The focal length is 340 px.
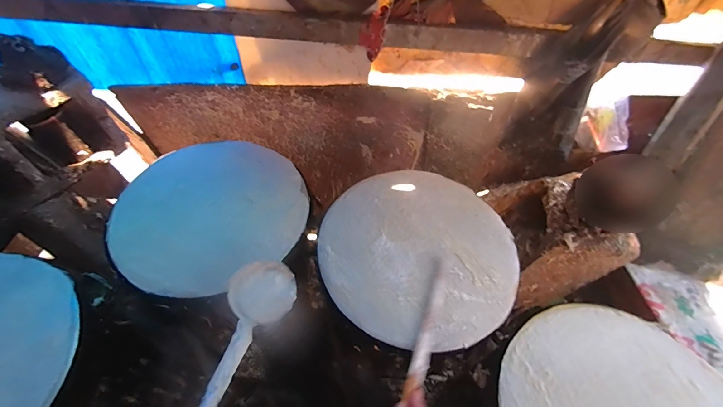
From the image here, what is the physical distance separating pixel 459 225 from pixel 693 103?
2.032ft

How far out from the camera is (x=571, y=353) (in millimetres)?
551

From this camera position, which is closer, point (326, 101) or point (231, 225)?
point (231, 225)

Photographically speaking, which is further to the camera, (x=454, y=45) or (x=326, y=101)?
(x=326, y=101)

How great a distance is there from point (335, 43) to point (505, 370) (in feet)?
2.304

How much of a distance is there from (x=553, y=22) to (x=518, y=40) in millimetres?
71

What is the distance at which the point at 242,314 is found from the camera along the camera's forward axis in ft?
1.687

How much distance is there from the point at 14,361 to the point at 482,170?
3.538ft

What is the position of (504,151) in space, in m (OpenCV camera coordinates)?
(0.406, -0.147, 0.961)

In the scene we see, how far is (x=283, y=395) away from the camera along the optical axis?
1096mm

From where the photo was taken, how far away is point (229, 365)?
443mm

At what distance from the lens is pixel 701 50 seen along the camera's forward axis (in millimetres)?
692

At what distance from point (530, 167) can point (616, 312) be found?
20.13 inches

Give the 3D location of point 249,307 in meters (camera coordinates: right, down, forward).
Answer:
(-0.173, 0.161, 0.522)

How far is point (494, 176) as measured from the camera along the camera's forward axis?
3.543ft

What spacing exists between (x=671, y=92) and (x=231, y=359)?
3.348ft

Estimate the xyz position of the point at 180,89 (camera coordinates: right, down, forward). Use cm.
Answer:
(-47.5, -29.9, 88.9)

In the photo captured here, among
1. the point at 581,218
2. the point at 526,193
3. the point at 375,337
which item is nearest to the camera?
the point at 375,337

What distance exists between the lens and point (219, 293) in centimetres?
58.6

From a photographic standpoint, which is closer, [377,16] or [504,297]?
[504,297]

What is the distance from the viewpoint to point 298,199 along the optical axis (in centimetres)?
71.5

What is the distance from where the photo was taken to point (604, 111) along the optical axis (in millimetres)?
818

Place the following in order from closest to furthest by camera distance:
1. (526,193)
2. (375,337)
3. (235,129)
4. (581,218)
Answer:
(375,337) → (581,218) → (526,193) → (235,129)
